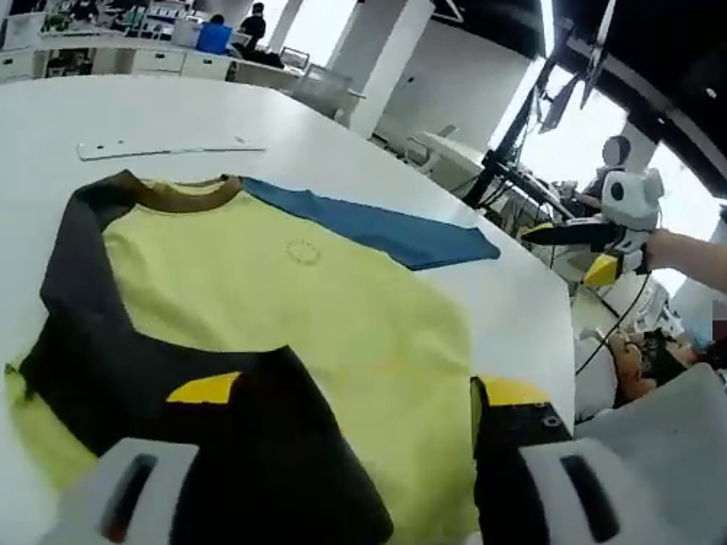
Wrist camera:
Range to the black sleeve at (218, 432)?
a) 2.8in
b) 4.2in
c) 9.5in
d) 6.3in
a
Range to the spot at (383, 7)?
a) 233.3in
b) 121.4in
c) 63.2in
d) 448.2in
b
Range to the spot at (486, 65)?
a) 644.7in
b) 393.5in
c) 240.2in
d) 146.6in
d
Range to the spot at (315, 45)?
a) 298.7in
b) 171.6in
b
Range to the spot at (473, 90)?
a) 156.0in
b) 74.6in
a
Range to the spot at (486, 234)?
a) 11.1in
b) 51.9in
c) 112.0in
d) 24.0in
d
